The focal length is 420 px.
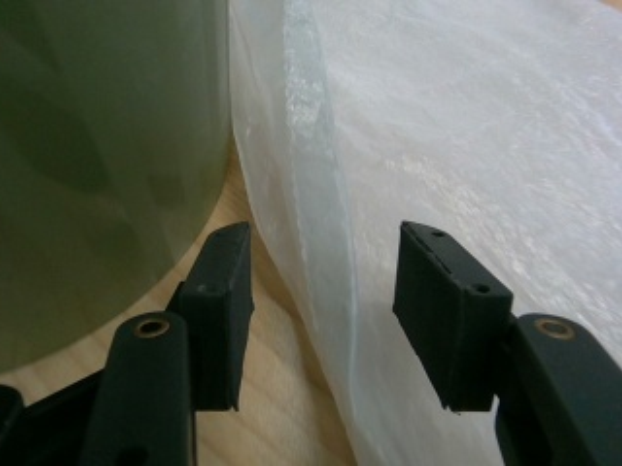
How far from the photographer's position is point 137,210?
0.100m

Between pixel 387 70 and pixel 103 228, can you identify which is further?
pixel 387 70

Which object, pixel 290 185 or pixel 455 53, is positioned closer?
pixel 290 185

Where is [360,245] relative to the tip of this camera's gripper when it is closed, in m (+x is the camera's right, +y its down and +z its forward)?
(0.011, -0.003, 0.007)

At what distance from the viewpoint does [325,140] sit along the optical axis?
0.151 m

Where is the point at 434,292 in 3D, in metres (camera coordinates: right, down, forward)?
(0.023, 0.011, 0.081)

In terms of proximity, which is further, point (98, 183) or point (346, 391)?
point (346, 391)

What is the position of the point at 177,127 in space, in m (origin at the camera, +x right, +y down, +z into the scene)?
(-0.032, -0.026, 0.101)

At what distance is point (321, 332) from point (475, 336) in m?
0.052

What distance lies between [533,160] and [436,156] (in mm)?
35

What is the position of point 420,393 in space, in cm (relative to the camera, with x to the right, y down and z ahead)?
(2.4, 3.5, 9.3)

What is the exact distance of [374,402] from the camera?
0.335 ft

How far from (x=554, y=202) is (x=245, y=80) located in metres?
0.124

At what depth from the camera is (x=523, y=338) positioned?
0.217 feet

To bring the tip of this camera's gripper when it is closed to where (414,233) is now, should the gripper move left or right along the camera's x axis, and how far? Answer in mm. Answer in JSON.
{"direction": "right", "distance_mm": 20}

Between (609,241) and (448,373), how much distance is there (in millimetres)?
99

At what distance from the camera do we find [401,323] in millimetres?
96

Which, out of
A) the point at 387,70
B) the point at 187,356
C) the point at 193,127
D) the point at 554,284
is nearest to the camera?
the point at 187,356

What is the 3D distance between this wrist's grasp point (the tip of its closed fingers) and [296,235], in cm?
1.1

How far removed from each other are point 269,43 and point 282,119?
49mm

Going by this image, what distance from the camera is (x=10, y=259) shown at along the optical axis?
0.081m

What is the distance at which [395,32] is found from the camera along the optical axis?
0.650 feet

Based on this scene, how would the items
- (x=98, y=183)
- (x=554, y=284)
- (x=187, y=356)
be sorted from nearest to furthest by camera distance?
(x=187, y=356) < (x=98, y=183) < (x=554, y=284)

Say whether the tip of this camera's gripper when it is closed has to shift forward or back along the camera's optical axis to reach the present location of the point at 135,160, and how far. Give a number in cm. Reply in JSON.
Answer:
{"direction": "back", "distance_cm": 2.1}

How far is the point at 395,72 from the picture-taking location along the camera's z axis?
0.182 meters

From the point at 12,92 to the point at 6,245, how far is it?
31mm

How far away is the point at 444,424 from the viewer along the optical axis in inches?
3.55
